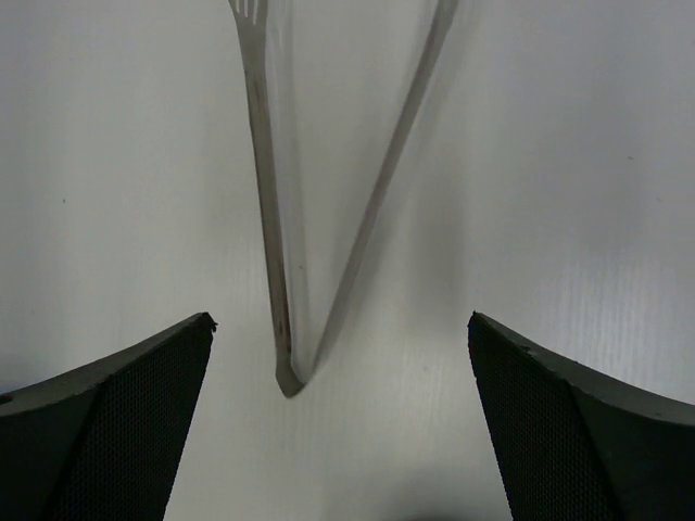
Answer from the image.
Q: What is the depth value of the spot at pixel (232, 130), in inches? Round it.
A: 10
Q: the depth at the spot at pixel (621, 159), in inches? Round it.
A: 8
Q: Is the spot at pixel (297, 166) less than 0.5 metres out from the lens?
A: Yes
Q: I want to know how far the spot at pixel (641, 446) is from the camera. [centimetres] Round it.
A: 6
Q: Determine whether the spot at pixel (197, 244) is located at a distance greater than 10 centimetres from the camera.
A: Yes
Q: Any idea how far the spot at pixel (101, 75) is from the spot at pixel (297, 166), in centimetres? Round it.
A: 16
